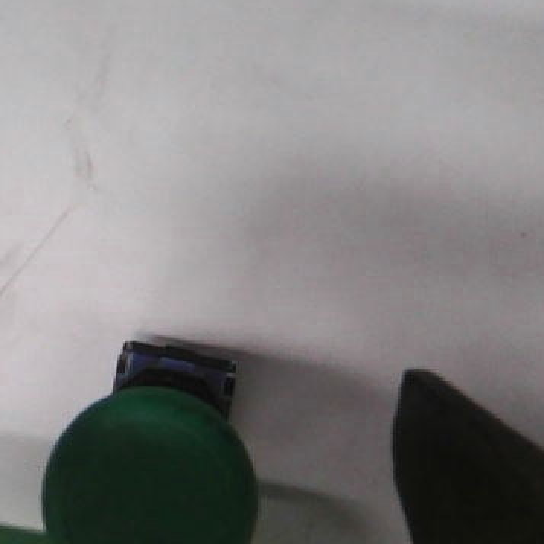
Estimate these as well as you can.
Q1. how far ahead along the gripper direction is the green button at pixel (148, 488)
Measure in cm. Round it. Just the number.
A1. 1

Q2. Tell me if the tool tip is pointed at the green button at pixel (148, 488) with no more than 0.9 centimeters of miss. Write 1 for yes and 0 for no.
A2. 0

